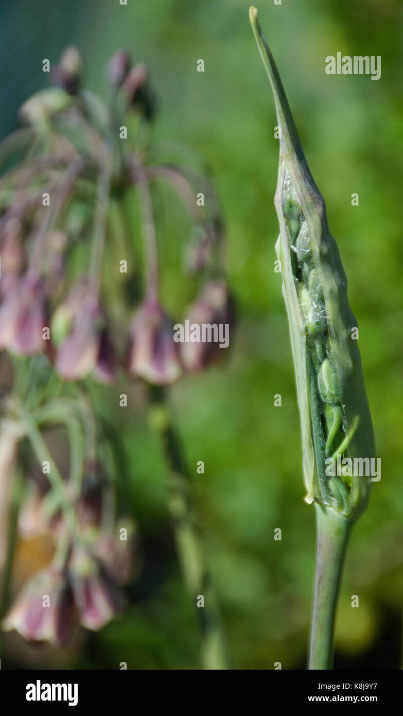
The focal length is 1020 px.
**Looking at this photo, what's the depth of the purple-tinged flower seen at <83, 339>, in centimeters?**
approximately 20.2 centimeters

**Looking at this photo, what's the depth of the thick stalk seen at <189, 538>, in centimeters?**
approximately 22.1 centimeters

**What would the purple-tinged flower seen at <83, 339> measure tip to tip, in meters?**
approximately 0.018 meters

